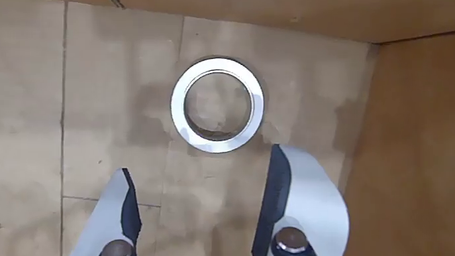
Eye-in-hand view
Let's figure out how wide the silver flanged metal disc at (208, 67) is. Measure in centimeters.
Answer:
approximately 5.4 centimeters
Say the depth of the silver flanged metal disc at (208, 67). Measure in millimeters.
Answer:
approximately 181 millimeters
